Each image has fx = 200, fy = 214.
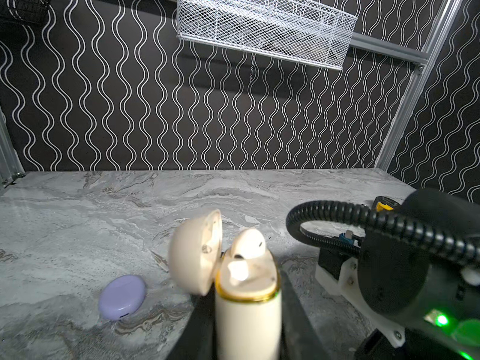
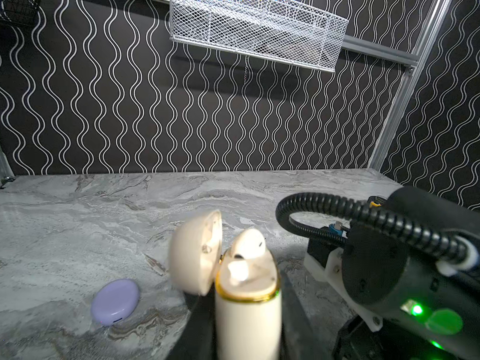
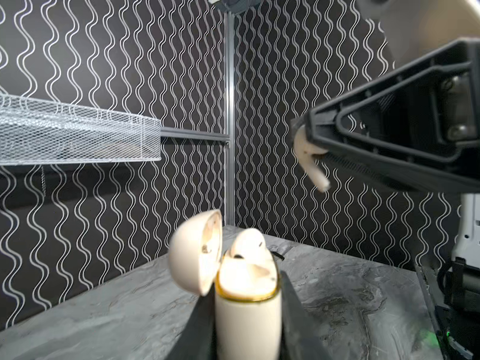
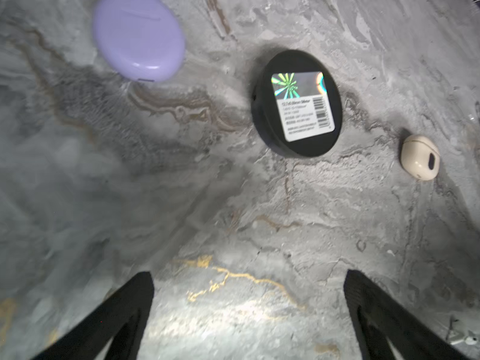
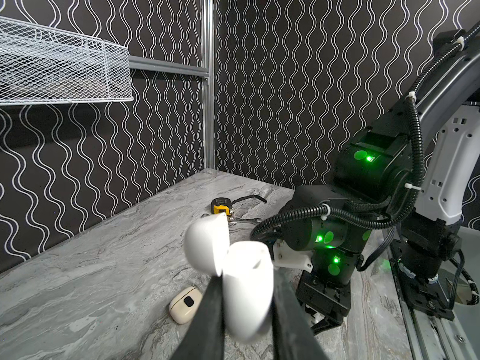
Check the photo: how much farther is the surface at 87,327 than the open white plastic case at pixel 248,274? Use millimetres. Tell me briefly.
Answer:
Roughly 271 millimeters farther from the camera.
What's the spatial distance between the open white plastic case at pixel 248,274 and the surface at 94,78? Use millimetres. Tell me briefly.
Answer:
Around 492 millimeters, point to point.
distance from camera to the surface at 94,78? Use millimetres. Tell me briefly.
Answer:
I'd estimate 406 millimeters.
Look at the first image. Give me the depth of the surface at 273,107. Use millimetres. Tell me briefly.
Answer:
I'd estimate 630 millimeters.
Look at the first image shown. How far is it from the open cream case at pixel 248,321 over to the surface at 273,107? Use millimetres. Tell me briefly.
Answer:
Somewhere around 634 millimeters.
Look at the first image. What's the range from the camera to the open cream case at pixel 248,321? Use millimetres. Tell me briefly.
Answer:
Somewhere near 60 millimeters.
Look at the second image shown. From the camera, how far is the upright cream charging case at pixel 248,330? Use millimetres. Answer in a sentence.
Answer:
The upright cream charging case at pixel 248,330 sits about 60 millimeters away.
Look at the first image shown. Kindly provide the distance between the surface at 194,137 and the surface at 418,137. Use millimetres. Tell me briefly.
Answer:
Around 831 millimeters, point to point.
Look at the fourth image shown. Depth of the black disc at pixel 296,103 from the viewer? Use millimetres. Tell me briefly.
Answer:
That's 155 millimeters.
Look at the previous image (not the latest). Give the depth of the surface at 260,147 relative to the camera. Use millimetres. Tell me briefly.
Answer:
Depth: 165 millimeters.
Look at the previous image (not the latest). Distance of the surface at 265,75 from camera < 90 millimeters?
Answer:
no
